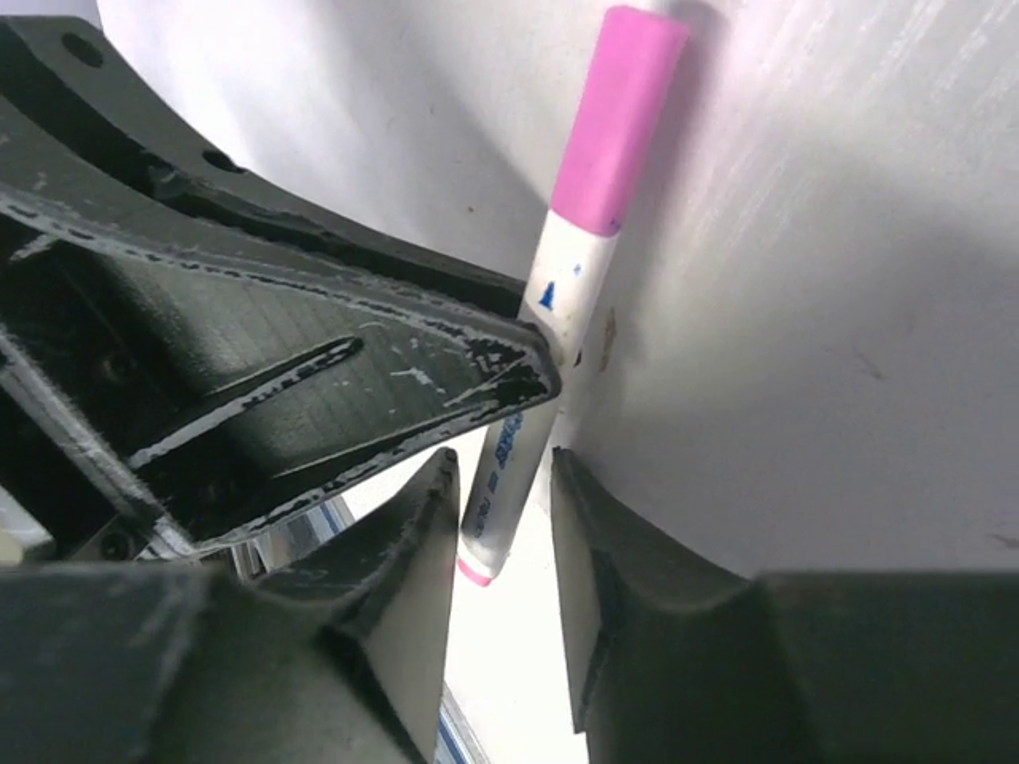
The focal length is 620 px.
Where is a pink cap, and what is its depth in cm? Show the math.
Pixel: (639, 48)
Edges: (580, 108), (652, 133)
Size in pixels = √((652 - 580)² + (133 - 108)²) = 76 px
Actual size ≈ 1.1 cm
Depth = focal length × actual size / size in pixels = 620 × 1.1 / 76 = 9.0 cm
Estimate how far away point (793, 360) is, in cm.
9.2
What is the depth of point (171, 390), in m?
0.118
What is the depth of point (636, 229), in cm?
11.0
